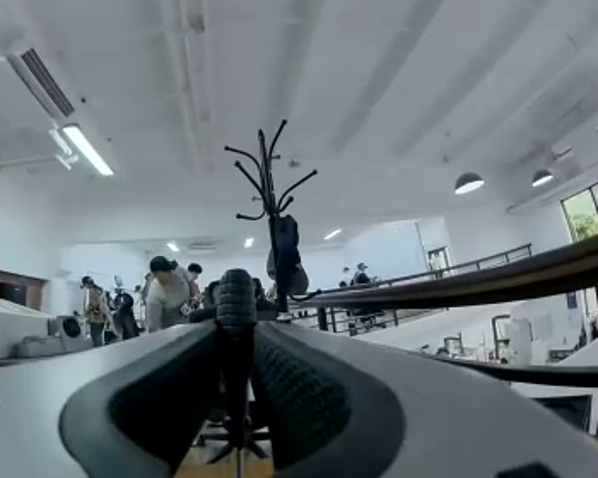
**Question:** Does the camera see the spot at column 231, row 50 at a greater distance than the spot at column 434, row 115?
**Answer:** No.

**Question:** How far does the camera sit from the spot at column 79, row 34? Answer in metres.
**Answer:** Around 1.45 meters.

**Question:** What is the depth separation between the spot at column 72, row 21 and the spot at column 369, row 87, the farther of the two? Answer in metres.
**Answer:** Around 1.98 meters.

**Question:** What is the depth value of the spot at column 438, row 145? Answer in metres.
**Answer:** Around 4.55 meters.

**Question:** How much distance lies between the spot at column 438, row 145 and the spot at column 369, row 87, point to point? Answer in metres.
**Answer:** Around 2.07 meters.

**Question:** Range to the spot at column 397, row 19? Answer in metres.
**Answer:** Around 2.34 meters.

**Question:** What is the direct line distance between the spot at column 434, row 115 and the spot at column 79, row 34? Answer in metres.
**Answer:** Around 4.98 meters.

